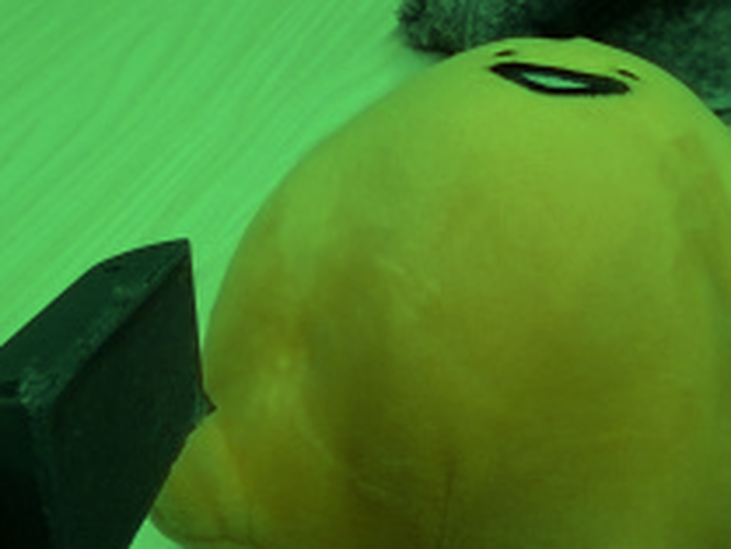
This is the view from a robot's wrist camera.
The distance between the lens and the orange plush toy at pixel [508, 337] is 87 mm.
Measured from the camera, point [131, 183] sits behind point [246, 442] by 198 mm.
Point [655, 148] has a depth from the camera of 96 mm.
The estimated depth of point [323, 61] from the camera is 338 mm.
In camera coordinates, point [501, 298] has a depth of 87 mm.
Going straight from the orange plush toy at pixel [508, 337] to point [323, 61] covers 273 mm.
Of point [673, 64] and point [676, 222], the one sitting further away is point [673, 64].
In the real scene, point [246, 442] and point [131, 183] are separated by 219 mm, point to point.
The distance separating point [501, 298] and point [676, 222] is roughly 25 mm.
